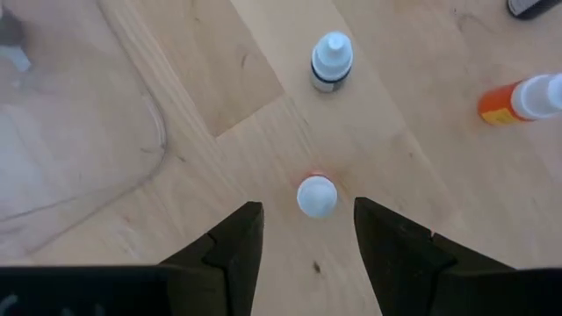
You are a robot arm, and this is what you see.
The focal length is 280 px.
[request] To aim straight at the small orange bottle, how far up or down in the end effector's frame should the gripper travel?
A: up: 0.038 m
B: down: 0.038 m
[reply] A
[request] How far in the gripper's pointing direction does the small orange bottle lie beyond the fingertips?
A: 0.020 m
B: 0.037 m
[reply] A
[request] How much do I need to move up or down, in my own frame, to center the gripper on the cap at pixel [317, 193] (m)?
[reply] Up: 0.004 m
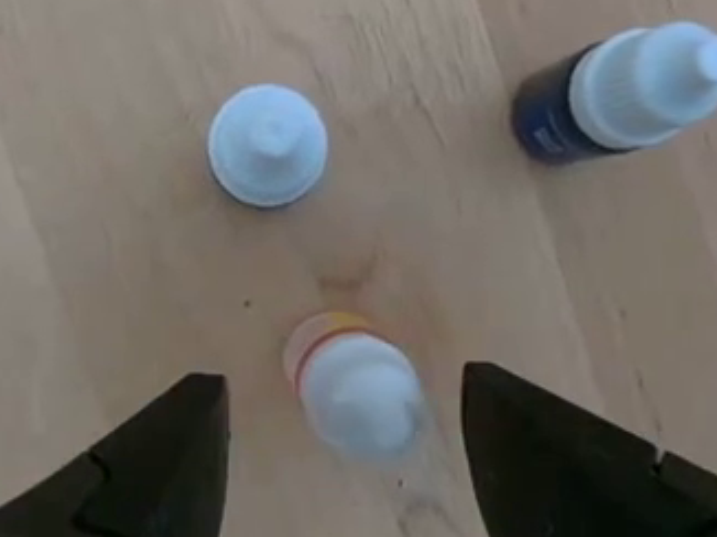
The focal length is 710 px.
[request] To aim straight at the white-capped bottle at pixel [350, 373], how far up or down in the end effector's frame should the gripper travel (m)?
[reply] Up: 0.007 m
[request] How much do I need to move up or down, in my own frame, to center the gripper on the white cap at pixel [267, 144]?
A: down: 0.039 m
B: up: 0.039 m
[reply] B
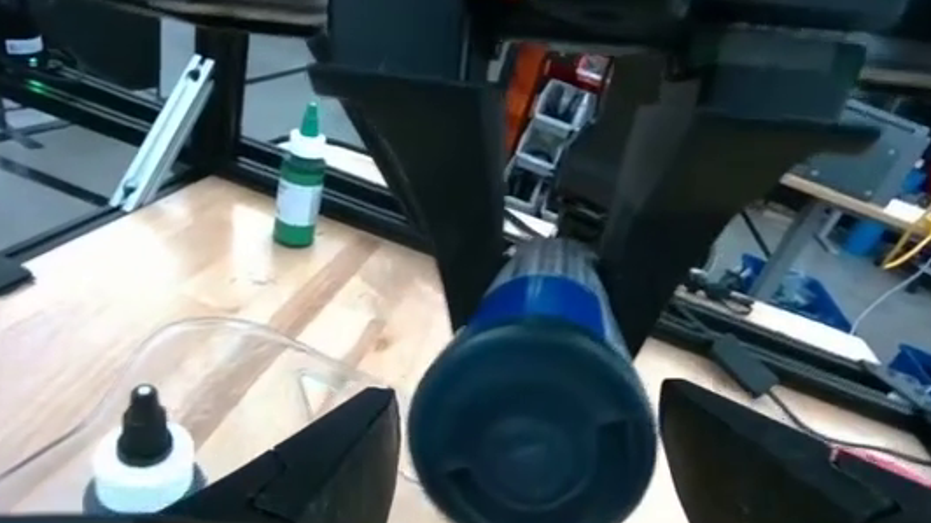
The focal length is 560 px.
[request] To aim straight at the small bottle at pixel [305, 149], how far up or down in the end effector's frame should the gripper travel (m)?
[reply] Up: 0.015 m
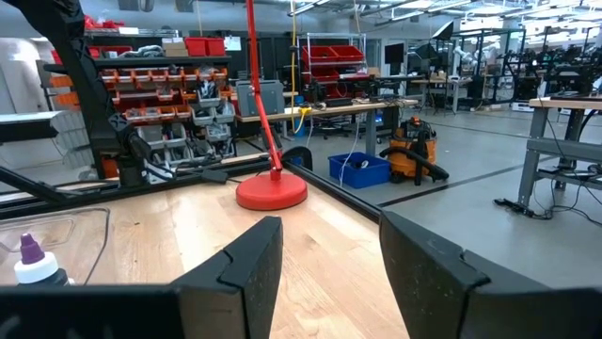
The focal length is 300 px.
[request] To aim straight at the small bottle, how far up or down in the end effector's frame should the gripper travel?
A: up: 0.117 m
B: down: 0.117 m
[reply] B
